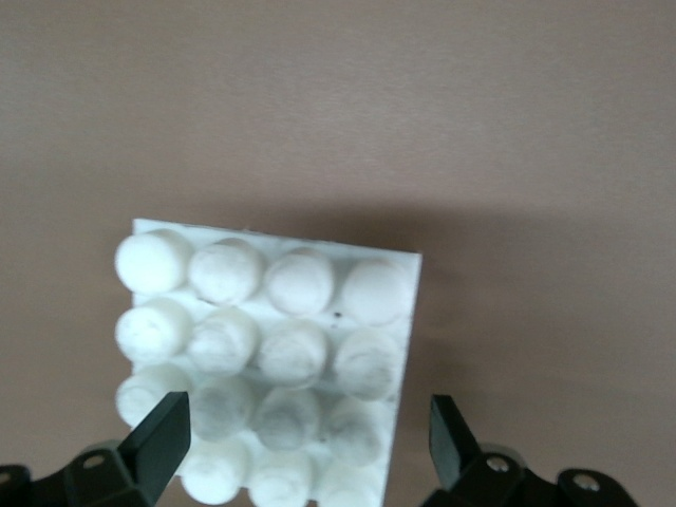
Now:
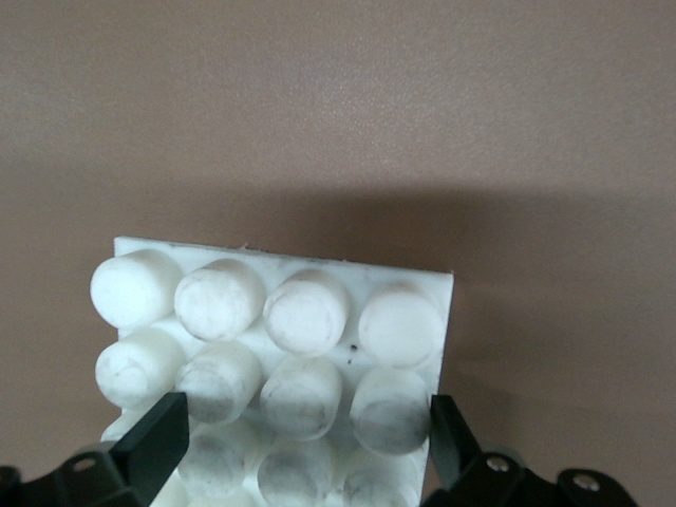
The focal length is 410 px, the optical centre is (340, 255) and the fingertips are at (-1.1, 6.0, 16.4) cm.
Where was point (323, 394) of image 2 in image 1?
[313, 349]
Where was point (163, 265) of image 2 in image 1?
[178, 242]
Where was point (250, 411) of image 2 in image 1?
[248, 369]
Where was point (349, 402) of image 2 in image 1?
[333, 358]
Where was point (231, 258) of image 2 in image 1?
[237, 237]
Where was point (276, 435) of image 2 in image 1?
[270, 387]
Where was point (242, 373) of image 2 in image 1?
[244, 334]
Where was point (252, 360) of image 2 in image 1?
[252, 325]
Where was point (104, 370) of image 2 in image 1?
[124, 330]
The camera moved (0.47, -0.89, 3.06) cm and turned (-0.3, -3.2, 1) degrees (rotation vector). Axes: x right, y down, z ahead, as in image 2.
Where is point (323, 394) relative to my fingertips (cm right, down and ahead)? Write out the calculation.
Same point in image 1: (313, 349)
Lens distortion: small
Corrected for the turn = (313, 349) rotated by (0.3, 3.2, -1) degrees = (338, 347)
Shift in y = 347 - 394 = -47 px
Pixels from centre = 347 - 255 = 92 px
Depth = (focal length · move down - pixels from centre · move ahead) / shift = (410 · (-0.89) - 92 · 3.06) / (-47) = (-364.9 - 281.52) / (-47) = -646.42 / (-47) = 13.8 cm
Right of the camera = (x - centre x) · depth / focal length = (323 - 340) · 13.8 / 410 = -0.6 cm
Down from the camera = (y - centre y) · depth / focal length = (394 - 255) · 13.8 / 410 = 4.7 cm
Offset = (right, down, depth) - fingertips = (-0.6, 4.7, 13.8) - (-1.1, 6.0, 16.4) = (0.5, -1.3, -2.6) cm
Would the fingertips close on that exact spot? maybe
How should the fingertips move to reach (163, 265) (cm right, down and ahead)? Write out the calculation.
Same point in image 1: (178, 242)
Lens distortion: small
Corrected for the turn = (178, 242) rotated by (0.3, 3.2, -1) degrees = (204, 243)
Shift in x = 204 - 163 = 41 px
Pixels from centre = 204 - 340 = -136 px
Depth = (focal length · move right - pixels from centre · move ahead) / shift = (410 · 0.47 - (-136) · 3.06) / 41 = (192.7 - (-416.16)) / 41 = 608.86 / 41 = 14.9 cm
Right of the camera = (x - centre x) · depth / focal length = (163 - 340) · 14.9 / 410 = -6.4 cm
Down from the camera = (y - centre y) · depth / focal length = (265 - 255) · 14.9 / 410 = 0.4 cm
Offset = (right, down, depth) - fingertips = (-6.4, 0.4, 14.9) - (-1.1, 6.0, 16.4) = (-5.3, -5.6, -1.5) cm
Would the fingertips close on that exact spot? no
